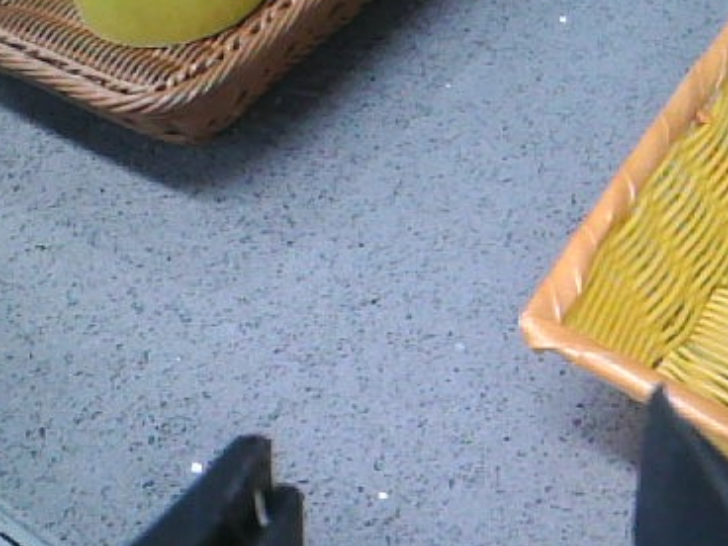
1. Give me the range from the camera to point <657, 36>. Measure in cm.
51.9 cm
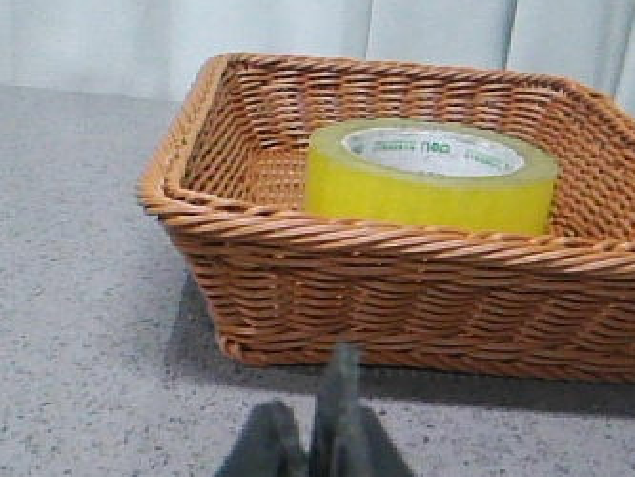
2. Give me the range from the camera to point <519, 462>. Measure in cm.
30.5 cm
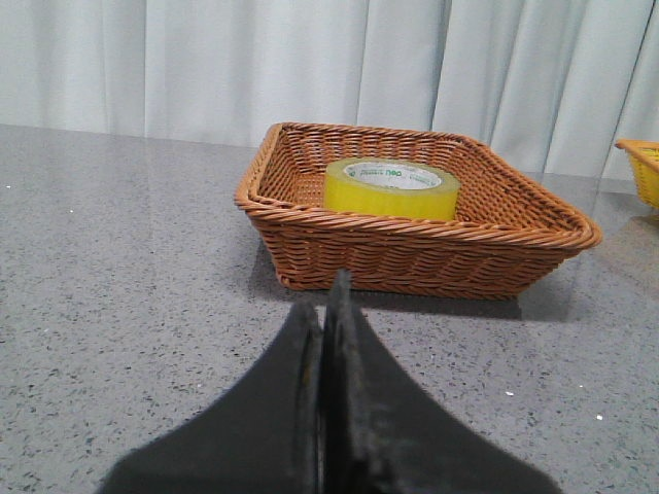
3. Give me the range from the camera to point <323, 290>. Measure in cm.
35.5 cm
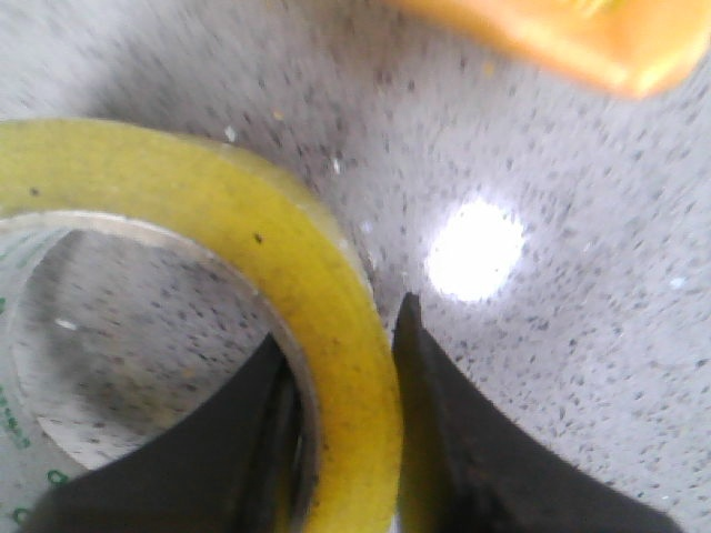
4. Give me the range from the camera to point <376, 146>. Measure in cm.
16.8 cm
